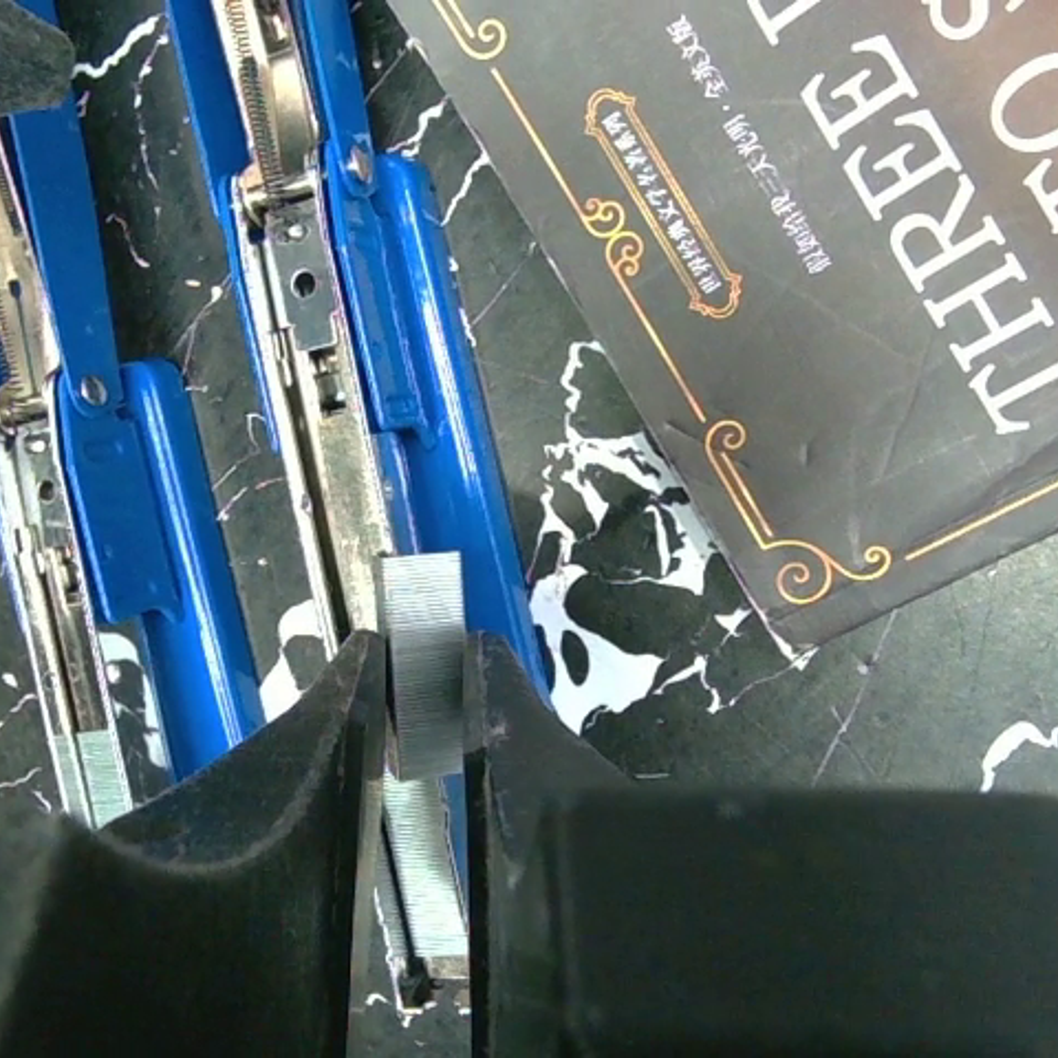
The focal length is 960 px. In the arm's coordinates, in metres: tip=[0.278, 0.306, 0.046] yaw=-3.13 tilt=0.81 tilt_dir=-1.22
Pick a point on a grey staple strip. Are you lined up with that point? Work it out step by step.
Grey staple strip: at (428, 649)
Going straight down, the gripper lands at: (473, 621)
Gap right in the image ≈ 0.002 m
Gap up in the image ≈ 0.001 m
Image right, in the arm's axes = (cos(yaw), sin(yaw)) = (cos(-3.13), sin(-3.13)) = (-1.000, -0.012)
Image up, in the arm's axes = (-sin(yaw), cos(yaw)) = (0.012, -1.000)
Move = gap right · image right + gap up · image up = 0.002 · (-1.000, -0.012) + 0.001 · (0.012, -1.000) = (-0.002, -0.001) m
New position = tip + move = (0.278, 0.306) + (-0.002, -0.001) = (0.276, 0.305) m
Length of the move = √((-0.002)² + (-0.001)²) = 0.002 m
Lined up (within 0.02 m)? 0.002 < 0.02, so yes
